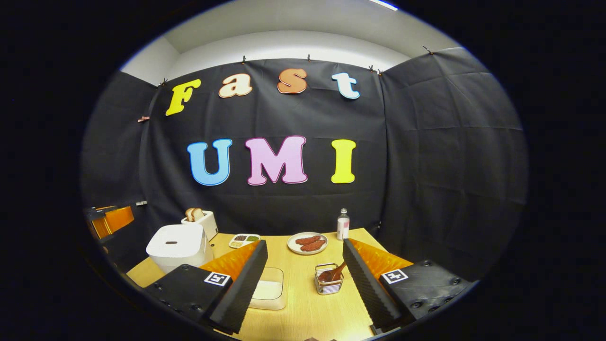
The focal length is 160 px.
Judging from the image, how far is the small bottle located at (343, 224) from the surface at (343, 161), in inches? Use a full sentence.
The Euclidean distance from the small bottle located at (343, 224) to the surface at (343, 161) measures 17.5 inches.
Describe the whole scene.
A wide fisheye view shows a light wooden table in front of black curtains decorated with large colorful letters. On the table are a white container, a plate of brown food, a bottle and a few smaller containers. Two dark gripper fingers with orange parts and square markers reach in from the lower edges.
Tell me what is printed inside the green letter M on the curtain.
The letter M is pink or light purple rather than green, and nothing is visibly printed inside it.
Who's closer to the camera, the surface at (421, 229) or the surface at (402, 227)? Use a full sentence.
Of the surface at (421, 229) and the surface at (402, 227), nearest the camera position is the surface at (421, 229).
What's the range from the camera to the small bottle located at (343, 224), in inches? Use a full sentence.
The small bottle located at (343, 224) sits 27.2 inches from the camera.
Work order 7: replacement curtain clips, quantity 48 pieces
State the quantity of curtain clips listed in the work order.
48 pieces
